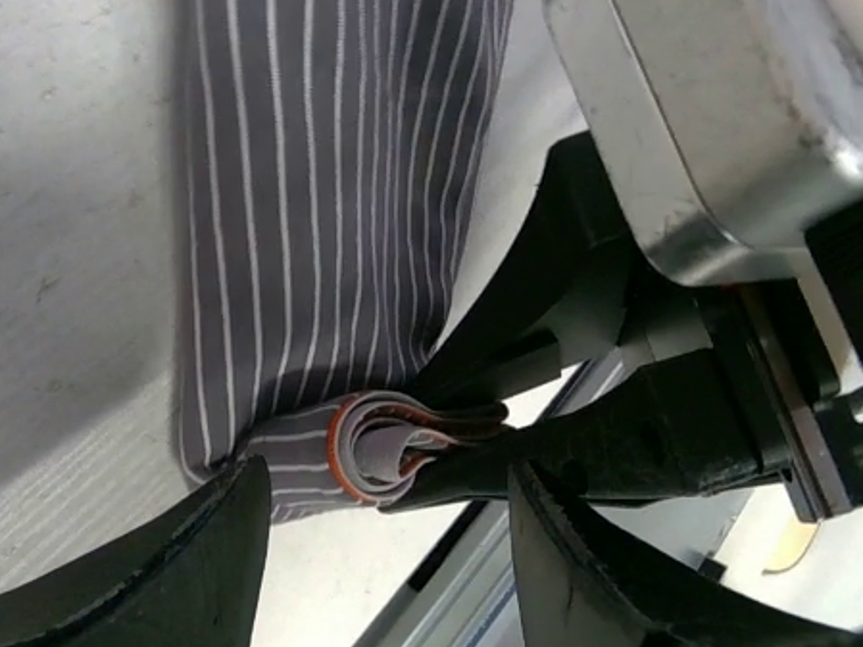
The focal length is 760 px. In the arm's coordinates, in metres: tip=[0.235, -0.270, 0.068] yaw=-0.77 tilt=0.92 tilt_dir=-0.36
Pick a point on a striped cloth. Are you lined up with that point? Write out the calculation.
Striped cloth: at (346, 60)
Spot straight below the gripper: (228, 381)
Gap right in the picture ≈ 0.042 m
Gap up in the picture ≈ 0.066 m
Picture right, in the arm's axes = (cos(yaw), sin(yaw)) = (cos(-0.77), sin(-0.77)) = (0.718, -0.696)
Picture up, in the arm's axes = (-sin(yaw), cos(yaw)) = (0.696, 0.718)
Move = gap right × picture right + gap up × picture up = 0.042 × (0.718, -0.696) + 0.066 × (0.696, 0.718) = (0.076, 0.018) m
New position = tip + move = (0.235, -0.270) + (0.076, 0.018) = (0.311, -0.252) m
Distance to move = √(0.076² + 0.018²) = 0.078 m
Lined up (within 0.02 m)? 0.078 ≥ 0.02, so no
